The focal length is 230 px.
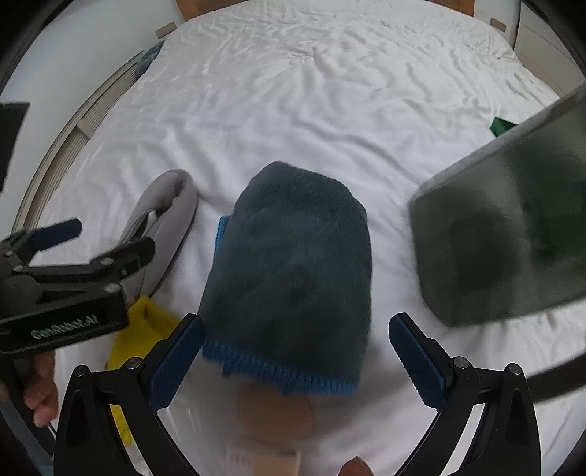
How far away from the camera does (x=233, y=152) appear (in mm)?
289

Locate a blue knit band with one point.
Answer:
(281, 376)

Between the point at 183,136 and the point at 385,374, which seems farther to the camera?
the point at 183,136

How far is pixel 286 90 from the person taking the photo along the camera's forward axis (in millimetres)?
342

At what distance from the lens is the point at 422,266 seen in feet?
0.616

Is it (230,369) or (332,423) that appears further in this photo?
(332,423)

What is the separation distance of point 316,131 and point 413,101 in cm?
19.6

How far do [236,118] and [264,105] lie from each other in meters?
0.054

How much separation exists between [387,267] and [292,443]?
18.9 centimetres

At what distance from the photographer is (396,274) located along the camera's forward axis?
7.53 inches

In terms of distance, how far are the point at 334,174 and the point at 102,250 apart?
0.376 meters

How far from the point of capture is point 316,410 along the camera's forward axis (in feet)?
0.530

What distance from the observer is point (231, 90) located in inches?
15.05

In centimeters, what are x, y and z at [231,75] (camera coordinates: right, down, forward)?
(-16.5, -44.6, 42.9)

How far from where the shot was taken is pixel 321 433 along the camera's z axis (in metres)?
0.151

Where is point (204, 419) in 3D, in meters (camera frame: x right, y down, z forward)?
(-0.094, 0.174, 0.168)

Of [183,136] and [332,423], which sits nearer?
[332,423]

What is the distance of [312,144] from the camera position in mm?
268
